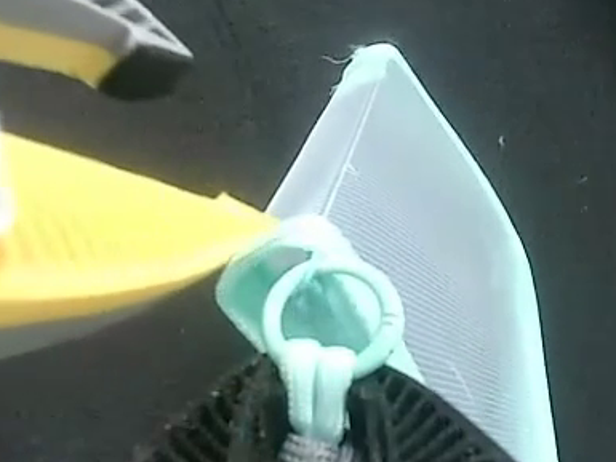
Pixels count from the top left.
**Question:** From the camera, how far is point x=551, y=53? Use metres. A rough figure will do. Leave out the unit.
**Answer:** 0.41

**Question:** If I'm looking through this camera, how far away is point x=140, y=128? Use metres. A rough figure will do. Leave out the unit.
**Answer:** 0.33

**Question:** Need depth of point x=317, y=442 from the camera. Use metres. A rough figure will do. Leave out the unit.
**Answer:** 0.13

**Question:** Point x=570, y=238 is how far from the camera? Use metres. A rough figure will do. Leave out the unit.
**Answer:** 0.37

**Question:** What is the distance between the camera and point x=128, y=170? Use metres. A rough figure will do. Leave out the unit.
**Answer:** 0.32

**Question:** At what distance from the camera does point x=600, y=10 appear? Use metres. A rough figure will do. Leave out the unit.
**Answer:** 0.44

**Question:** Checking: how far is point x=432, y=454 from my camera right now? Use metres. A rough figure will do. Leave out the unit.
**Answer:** 0.10

